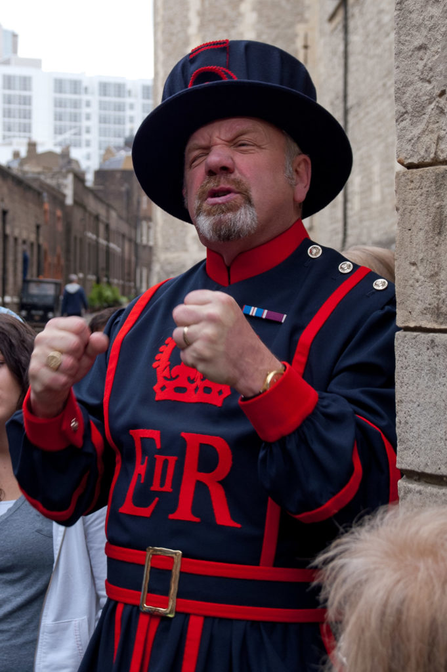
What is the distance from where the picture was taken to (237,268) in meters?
2.08

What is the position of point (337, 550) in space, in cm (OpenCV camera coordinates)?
(17, 33, 129)

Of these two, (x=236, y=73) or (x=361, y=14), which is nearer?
(x=236, y=73)

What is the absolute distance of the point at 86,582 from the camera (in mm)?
2697

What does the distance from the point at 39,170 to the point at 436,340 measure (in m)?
46.0

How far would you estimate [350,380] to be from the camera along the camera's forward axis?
5.71 feet

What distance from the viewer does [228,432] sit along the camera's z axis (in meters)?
1.78

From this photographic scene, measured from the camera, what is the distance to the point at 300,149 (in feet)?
7.15

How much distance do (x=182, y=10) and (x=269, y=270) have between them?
20.9 meters

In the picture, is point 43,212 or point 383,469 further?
point 43,212

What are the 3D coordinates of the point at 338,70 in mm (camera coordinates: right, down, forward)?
(2358, -5451, 17297)

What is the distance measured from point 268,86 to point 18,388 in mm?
1512

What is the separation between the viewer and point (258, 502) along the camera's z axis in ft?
5.74

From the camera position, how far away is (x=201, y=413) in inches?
72.2

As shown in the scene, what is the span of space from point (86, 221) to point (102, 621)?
43.9 m

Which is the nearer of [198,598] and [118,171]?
[198,598]

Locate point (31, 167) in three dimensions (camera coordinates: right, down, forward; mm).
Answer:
(-11139, -9823, 48969)

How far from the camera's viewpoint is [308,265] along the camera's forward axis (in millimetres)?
2033

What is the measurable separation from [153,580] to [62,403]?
43 centimetres

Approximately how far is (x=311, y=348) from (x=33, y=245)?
32.8 metres

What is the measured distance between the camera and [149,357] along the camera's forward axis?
6.63 feet

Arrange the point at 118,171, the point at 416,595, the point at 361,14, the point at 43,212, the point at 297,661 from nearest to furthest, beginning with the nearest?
the point at 416,595 < the point at 297,661 < the point at 361,14 < the point at 43,212 < the point at 118,171

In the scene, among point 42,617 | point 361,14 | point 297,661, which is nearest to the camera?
point 297,661
